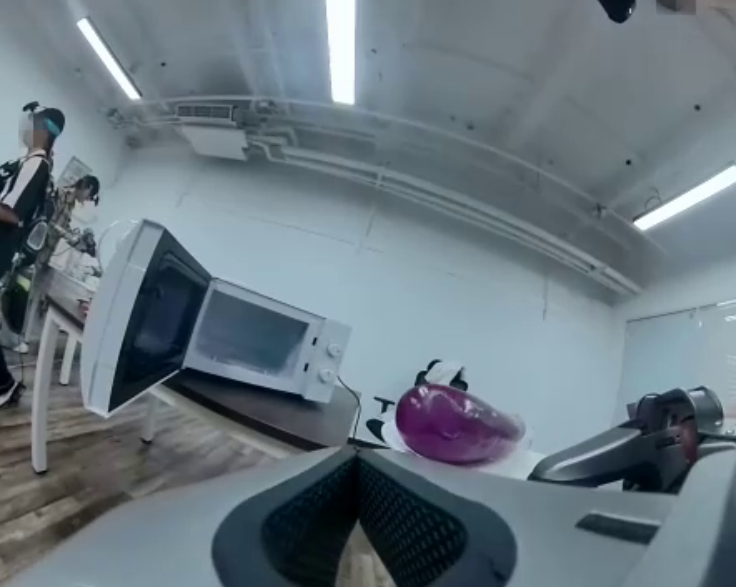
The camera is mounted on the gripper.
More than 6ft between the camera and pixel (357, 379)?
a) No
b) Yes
b)
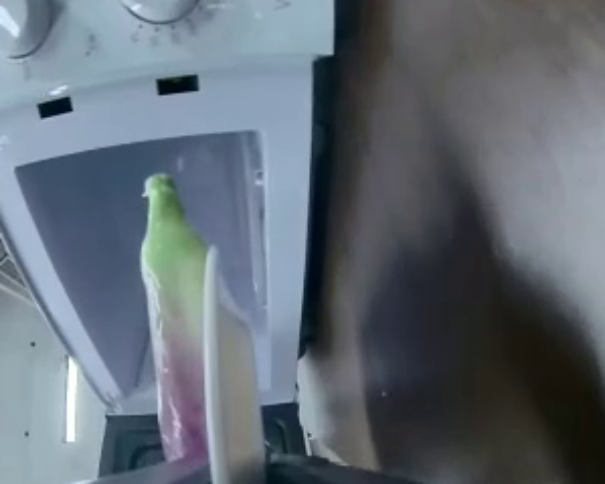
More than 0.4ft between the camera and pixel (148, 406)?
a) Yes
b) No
a)
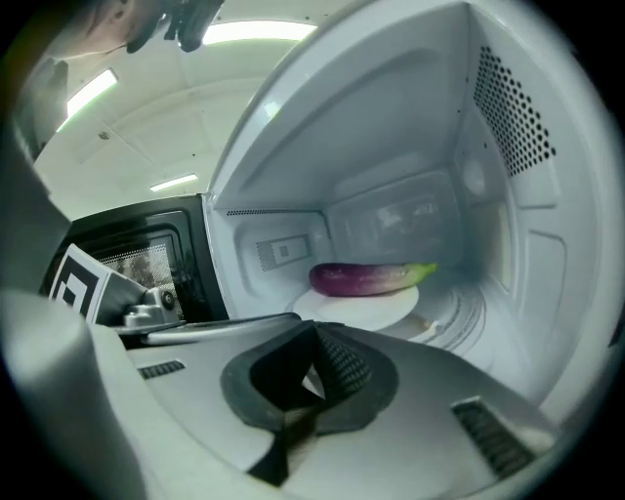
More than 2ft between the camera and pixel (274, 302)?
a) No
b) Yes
a)
